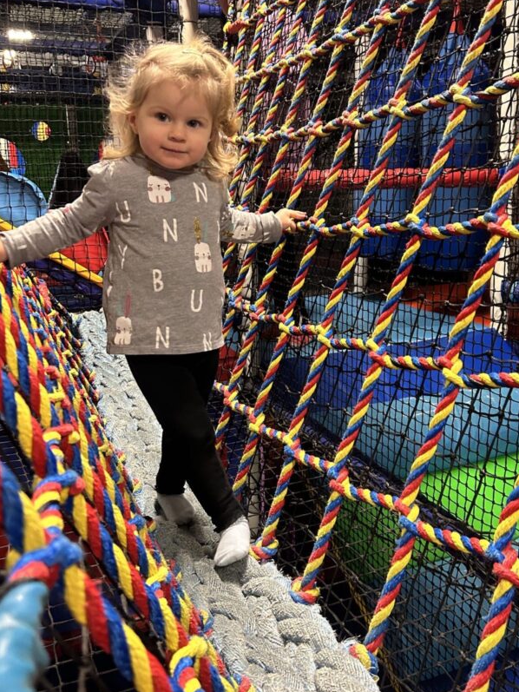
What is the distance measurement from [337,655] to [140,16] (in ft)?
7.99

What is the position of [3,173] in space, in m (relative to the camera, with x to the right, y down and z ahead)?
(-0.94, -0.64, 2.22)

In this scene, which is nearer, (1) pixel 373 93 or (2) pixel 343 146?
(2) pixel 343 146

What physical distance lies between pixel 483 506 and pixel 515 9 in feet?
3.16

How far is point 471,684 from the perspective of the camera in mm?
643

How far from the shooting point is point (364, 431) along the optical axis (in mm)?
1585

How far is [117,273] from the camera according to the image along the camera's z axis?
35.4 inches

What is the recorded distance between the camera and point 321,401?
166 cm

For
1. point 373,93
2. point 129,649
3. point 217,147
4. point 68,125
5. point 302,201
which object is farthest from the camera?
point 68,125

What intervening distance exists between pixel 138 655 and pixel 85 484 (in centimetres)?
19

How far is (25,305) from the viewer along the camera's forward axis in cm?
113

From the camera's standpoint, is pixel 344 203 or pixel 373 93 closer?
pixel 373 93

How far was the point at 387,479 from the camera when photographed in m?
1.26

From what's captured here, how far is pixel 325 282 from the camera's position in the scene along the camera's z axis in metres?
1.71

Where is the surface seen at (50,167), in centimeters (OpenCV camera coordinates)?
(-135, -116, 391)

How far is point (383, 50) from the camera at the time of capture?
1619mm

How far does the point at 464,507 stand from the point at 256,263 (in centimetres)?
78

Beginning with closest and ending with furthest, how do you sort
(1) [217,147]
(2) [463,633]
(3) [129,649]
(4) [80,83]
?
(3) [129,649]
(1) [217,147]
(2) [463,633]
(4) [80,83]

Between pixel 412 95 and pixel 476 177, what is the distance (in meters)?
0.39

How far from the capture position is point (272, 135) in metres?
1.29

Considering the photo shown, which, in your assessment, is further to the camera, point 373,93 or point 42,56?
point 42,56

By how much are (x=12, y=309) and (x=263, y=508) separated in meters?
0.87

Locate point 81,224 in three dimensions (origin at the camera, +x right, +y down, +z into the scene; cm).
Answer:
(-26, -18, 87)
